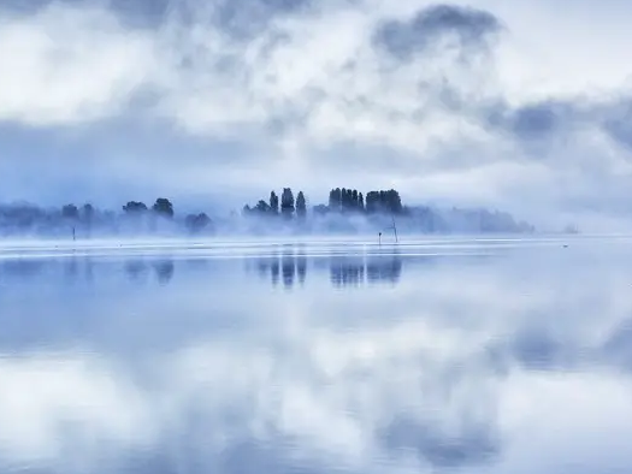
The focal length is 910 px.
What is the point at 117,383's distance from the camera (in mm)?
15807

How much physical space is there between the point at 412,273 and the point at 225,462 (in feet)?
138

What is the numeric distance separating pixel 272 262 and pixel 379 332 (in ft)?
168

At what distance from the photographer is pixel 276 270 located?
59.5 meters

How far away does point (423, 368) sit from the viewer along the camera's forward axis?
16579mm

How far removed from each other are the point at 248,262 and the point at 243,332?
50.9 meters

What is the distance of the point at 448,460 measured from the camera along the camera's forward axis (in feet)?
32.8

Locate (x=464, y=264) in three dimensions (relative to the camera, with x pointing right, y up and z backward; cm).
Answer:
(1066, -194, -6508)

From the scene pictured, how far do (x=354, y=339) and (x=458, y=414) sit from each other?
28.8 ft

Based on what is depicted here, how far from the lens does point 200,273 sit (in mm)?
55267

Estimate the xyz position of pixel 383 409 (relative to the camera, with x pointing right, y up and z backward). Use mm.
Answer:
(959, -2471, -12955)

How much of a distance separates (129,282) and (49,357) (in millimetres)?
28488

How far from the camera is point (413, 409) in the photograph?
507 inches

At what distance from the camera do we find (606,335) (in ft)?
68.2

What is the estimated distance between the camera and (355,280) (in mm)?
45641

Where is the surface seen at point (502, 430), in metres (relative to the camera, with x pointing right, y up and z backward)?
(2.36, -2.46, -11.32)

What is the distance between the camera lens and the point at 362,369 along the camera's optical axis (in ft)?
54.7
